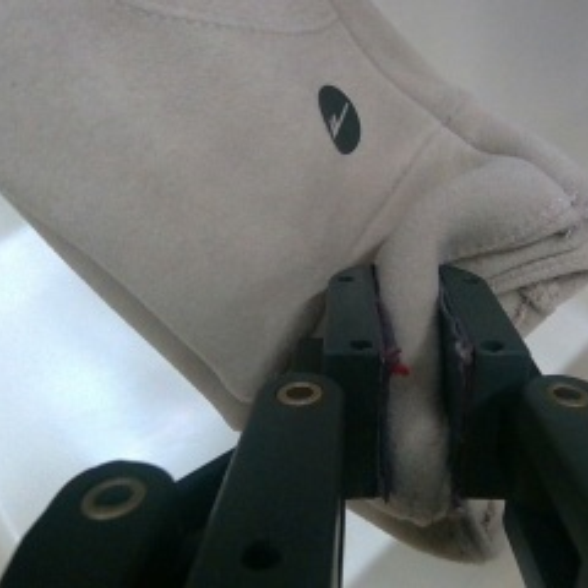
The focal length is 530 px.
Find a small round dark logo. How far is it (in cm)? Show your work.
Location: (336, 104)
Endpoints: (328, 87), (353, 149)
Apparent size = √((353 - 328)² + (149 - 87)²) = 67 px
Physical size ≈ 1.6 cm
Depth = focal length · physical size / apparent size = 530 · 1.6 / 67 = 12.7 cm
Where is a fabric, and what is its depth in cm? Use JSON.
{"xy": [231, 148], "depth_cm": 11.4}
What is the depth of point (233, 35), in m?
0.119
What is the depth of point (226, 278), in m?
0.110
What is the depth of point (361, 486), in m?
0.078
